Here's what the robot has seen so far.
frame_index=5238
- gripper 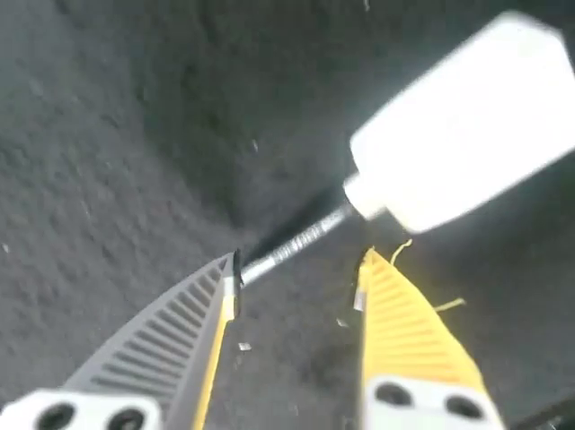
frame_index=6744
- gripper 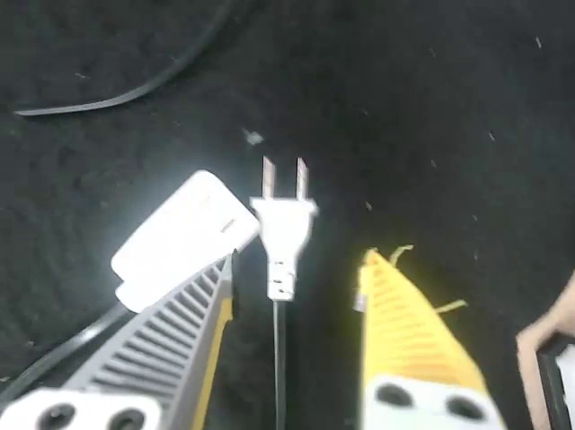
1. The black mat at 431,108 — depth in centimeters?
Around 18.4 cm
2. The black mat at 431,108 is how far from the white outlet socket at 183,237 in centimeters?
Around 12.3 cm
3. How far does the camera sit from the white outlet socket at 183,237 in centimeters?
Around 17.3 cm
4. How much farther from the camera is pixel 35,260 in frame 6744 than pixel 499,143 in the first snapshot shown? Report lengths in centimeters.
7.5 cm
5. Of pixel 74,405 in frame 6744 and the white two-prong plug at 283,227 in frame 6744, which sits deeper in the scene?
The white two-prong plug at 283,227 in frame 6744
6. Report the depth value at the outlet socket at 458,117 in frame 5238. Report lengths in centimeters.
Around 9.7 cm
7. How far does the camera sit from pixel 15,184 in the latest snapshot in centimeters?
Around 17.4 cm
